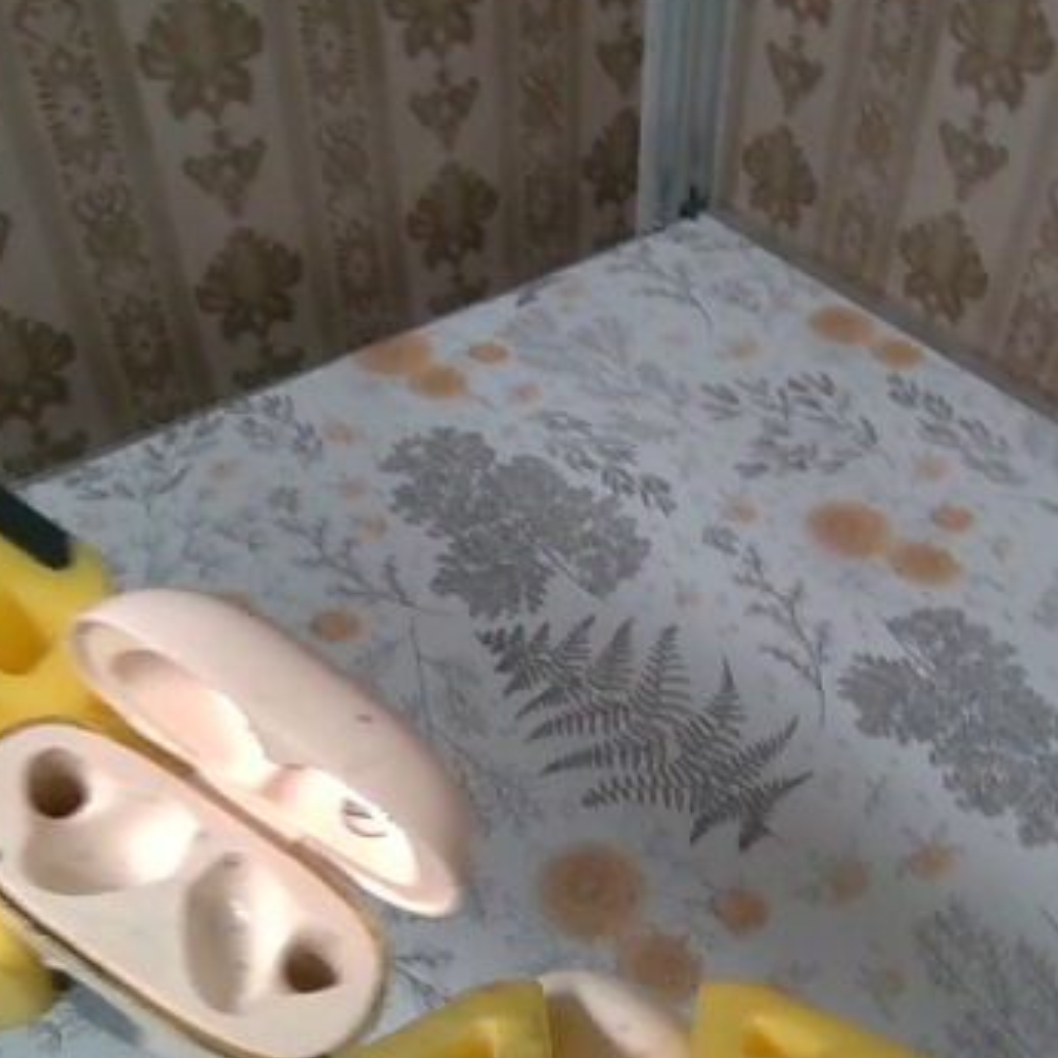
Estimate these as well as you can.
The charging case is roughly 46 millimeters across.
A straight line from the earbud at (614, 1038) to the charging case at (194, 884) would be 63 millimeters long.
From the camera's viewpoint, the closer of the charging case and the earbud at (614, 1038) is the earbud.
